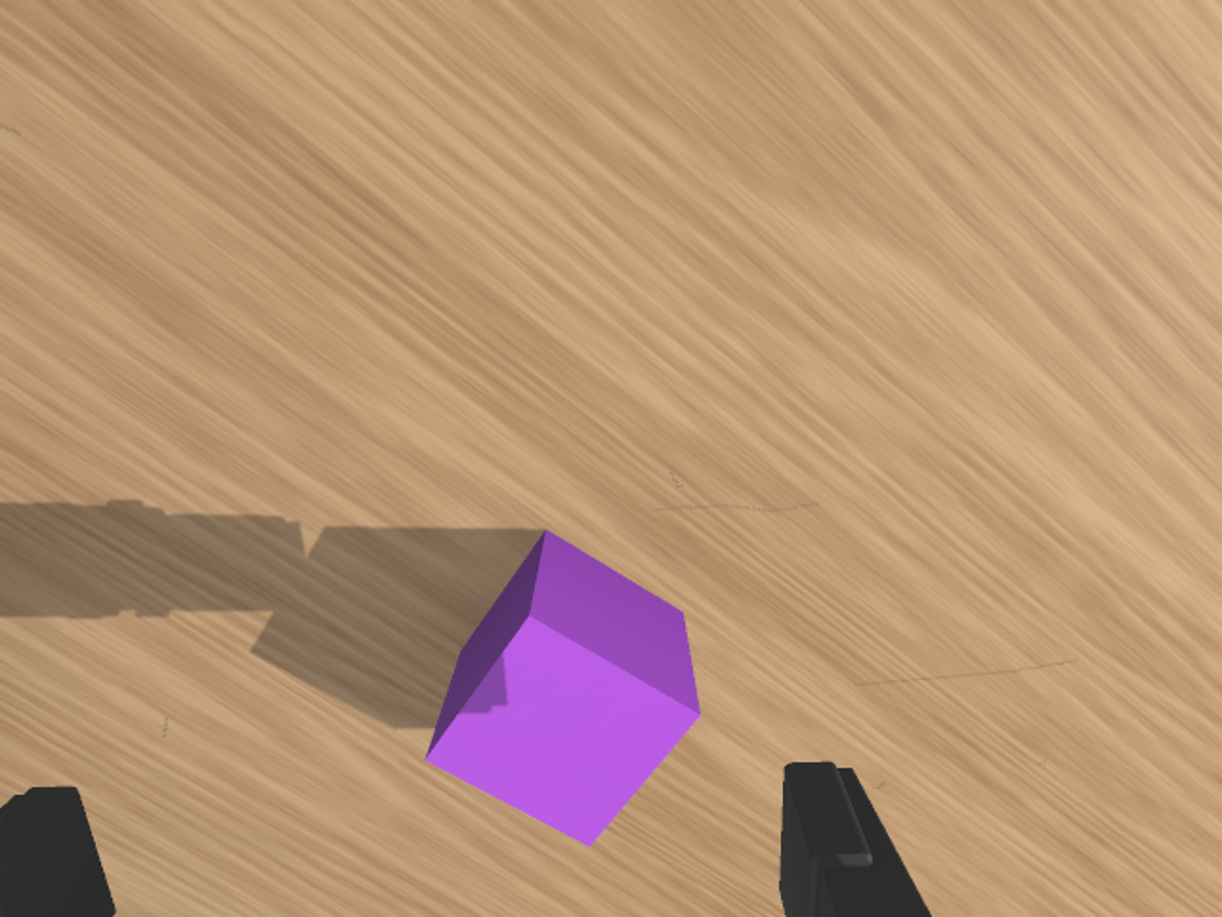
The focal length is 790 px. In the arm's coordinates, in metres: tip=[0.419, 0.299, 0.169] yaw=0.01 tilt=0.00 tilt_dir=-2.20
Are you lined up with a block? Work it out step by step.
Block: at (568, 692)
Spot straight below the gripper: (509, 574)
Gap right in the picture ≈ 0.015 m
Gap up in the picture ≈ -0.005 m
Picture right, in the arm's axes = (cos(yaw), sin(yaw)) = (cos(0.01), sin(0.01)) = (1.000, 0.010)
Picture up, in the arm's axes = (-sin(yaw), cos(yaw)) = (-0.010, 1.000)
Move = gap right * picture right + gap up * picture up = 0.015 * (1.000, 0.010) + (-0.005) * (-0.010, 1.000) = (0.015, -0.005) m
New position = tip + move = (0.419, 0.299) + (0.015, -0.005) = (0.434, 0.294) m
Length of the move = sqrt(0.015^2 + (-0.005)^2) = 0.016 m
Lined up (within 0.02 m)? 0.016 < 0.02, so yes
